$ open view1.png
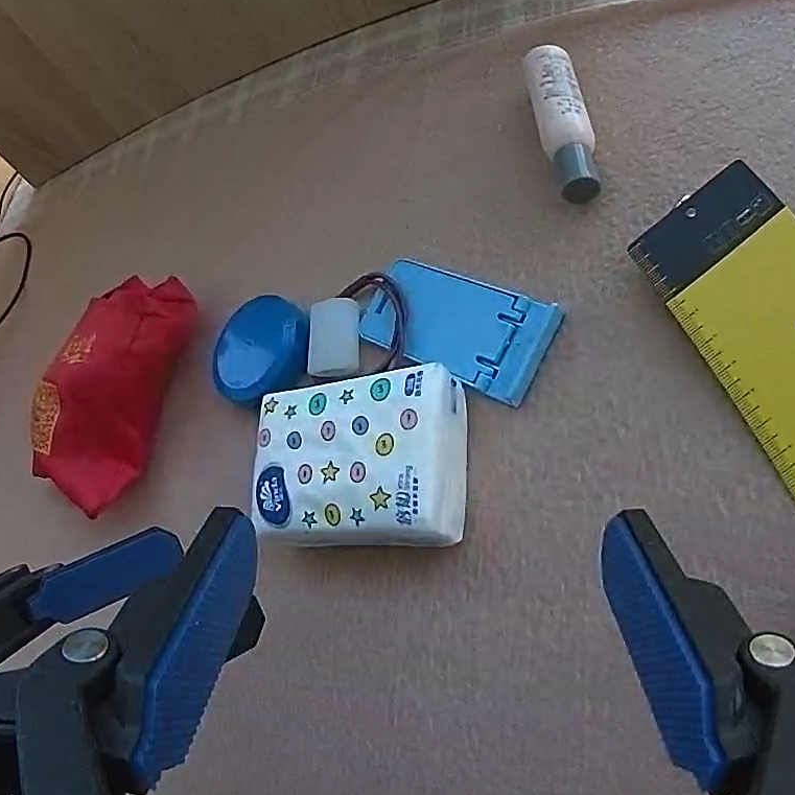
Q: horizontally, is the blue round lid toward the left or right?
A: left
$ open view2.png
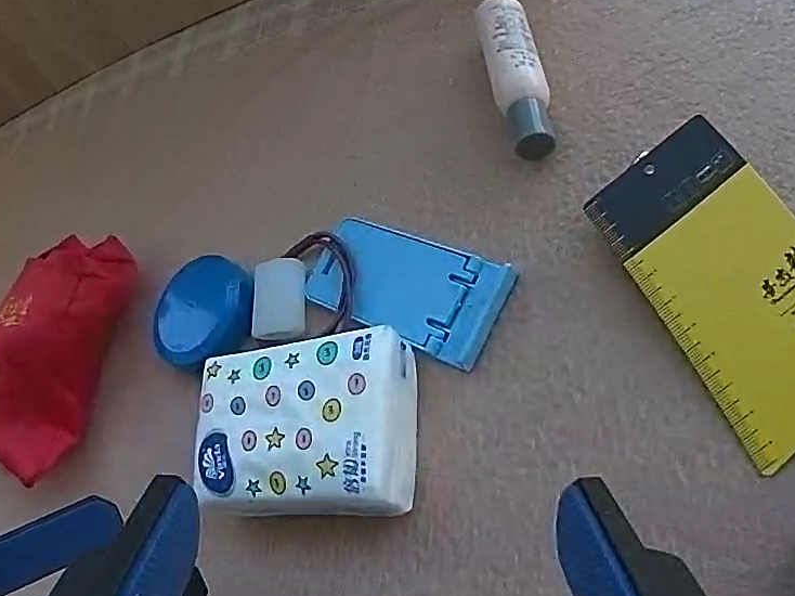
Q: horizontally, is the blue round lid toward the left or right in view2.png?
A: left
